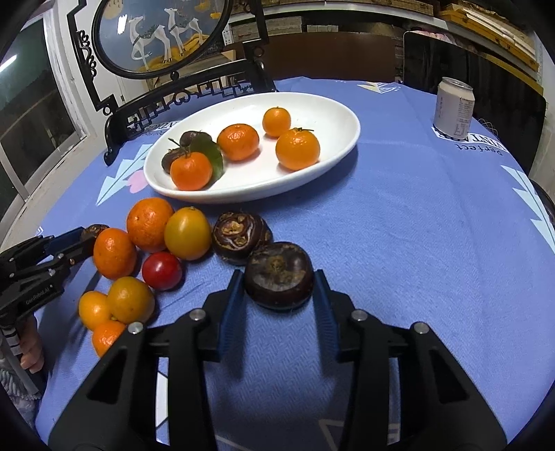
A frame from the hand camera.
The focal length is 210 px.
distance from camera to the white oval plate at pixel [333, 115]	0.246 meters
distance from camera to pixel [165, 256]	0.135 meters
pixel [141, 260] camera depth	0.162 meters
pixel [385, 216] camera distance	0.157 meters
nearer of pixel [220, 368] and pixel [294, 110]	pixel [220, 368]
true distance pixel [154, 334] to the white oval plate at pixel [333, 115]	0.283 meters
